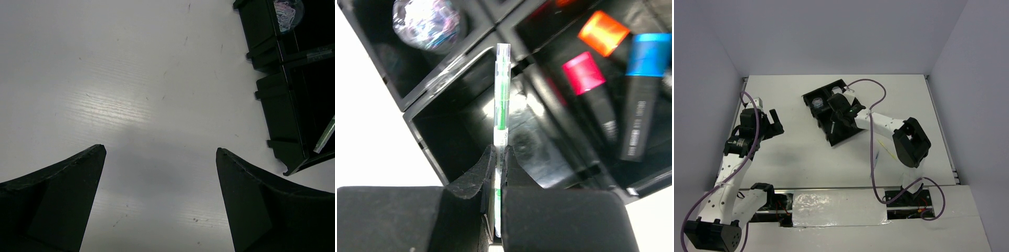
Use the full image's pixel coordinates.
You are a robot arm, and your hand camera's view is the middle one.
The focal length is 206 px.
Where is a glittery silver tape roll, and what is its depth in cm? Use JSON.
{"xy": [426, 21], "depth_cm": 20.7}
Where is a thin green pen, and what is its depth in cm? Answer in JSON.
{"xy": [502, 100], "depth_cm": 13.3}
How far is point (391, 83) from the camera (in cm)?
19.2
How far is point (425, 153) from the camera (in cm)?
18.8
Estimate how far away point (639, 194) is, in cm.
16.3
